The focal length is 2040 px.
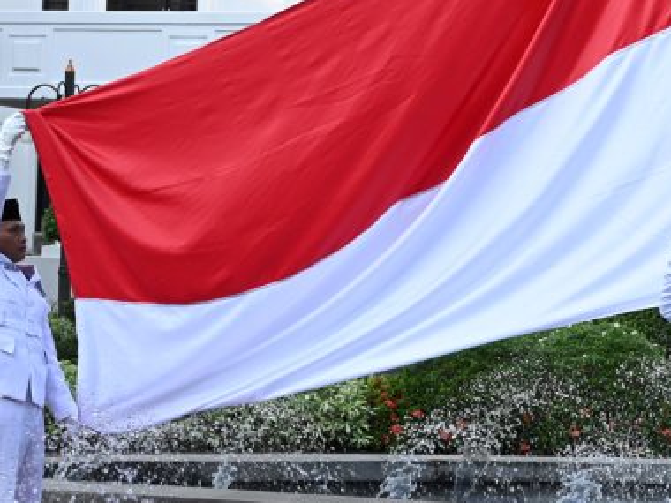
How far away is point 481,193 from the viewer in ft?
23.9

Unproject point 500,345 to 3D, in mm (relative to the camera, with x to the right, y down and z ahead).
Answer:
(1067, 604, 13178)

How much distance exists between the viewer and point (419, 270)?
720cm

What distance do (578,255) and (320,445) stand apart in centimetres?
620

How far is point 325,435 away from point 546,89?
6.12 m

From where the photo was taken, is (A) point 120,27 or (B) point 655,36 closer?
(B) point 655,36

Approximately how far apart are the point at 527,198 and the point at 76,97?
1.83m

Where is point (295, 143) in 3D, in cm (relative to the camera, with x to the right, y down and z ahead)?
(-15, -40, 752)

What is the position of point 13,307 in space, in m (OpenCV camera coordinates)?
(-1.36, 0.24, 8.72)

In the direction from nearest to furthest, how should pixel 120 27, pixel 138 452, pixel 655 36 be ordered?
pixel 655 36, pixel 138 452, pixel 120 27

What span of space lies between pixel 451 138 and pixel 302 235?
25.1 inches

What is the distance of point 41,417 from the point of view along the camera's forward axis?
8.73 metres

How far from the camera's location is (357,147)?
7.41 metres

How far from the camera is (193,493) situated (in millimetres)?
9133

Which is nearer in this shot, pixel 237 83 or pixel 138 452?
pixel 237 83

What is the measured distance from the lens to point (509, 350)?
43.2 ft

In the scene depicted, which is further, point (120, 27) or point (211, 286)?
point (120, 27)

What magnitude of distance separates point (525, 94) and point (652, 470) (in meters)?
4.17

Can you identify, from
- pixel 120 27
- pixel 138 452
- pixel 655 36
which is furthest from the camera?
pixel 120 27

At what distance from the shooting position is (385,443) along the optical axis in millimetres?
13179

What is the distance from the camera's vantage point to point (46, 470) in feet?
37.6

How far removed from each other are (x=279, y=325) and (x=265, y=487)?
4123 millimetres

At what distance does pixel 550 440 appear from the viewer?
13001 mm
